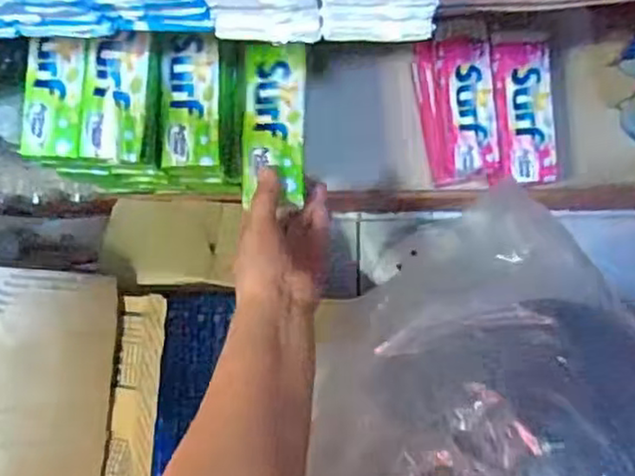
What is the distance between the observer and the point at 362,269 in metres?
0.788

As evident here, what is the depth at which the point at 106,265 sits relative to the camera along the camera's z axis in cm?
65.7

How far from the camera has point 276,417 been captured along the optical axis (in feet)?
1.346

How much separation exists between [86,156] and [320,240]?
0.203 meters

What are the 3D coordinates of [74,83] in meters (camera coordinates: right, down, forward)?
(-0.198, -0.126, 0.541)

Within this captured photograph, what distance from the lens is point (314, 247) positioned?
565 millimetres

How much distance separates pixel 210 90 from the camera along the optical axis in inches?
22.29

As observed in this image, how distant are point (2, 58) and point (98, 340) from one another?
252mm

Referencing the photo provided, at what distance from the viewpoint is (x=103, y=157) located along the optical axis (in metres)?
0.538

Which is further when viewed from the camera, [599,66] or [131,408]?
[599,66]

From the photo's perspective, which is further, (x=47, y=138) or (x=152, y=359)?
(x=152, y=359)

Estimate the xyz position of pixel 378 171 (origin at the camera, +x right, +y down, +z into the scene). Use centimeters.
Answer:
(6.6, -7.2, 74.2)

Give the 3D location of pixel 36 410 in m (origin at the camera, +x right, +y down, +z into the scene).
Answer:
(-0.235, 0.145, 0.556)

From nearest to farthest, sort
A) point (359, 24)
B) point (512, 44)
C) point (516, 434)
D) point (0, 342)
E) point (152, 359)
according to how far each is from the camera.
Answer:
point (516, 434)
point (359, 24)
point (0, 342)
point (152, 359)
point (512, 44)

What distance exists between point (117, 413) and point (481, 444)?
1.274 feet

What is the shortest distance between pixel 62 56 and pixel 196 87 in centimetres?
11.0

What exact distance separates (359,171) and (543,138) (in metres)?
0.194

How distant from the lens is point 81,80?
1.781 feet

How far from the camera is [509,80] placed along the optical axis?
0.655m

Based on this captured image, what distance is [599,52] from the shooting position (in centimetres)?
72.4

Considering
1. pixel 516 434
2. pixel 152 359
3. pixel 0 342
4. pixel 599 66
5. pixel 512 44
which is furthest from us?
pixel 599 66

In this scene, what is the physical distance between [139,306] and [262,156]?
18.5 centimetres

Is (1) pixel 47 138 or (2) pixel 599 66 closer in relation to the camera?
(1) pixel 47 138
